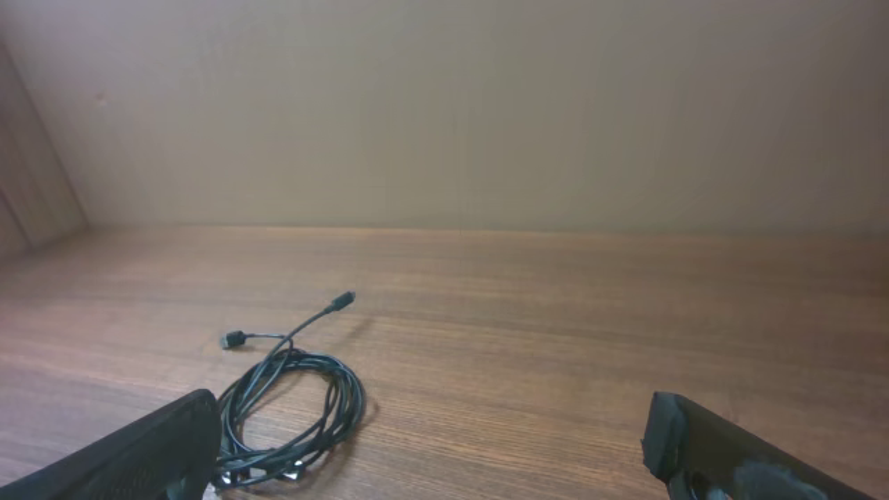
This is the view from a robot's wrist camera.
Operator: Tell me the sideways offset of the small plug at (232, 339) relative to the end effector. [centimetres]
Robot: left 21.1 centimetres
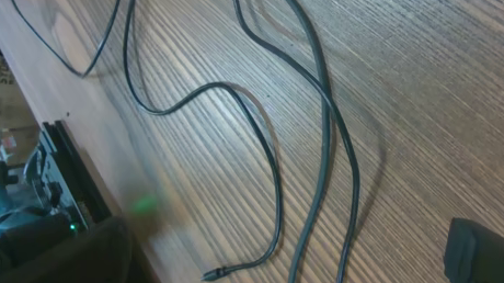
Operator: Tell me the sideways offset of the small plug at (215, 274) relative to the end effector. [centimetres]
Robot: left 6.0 centimetres
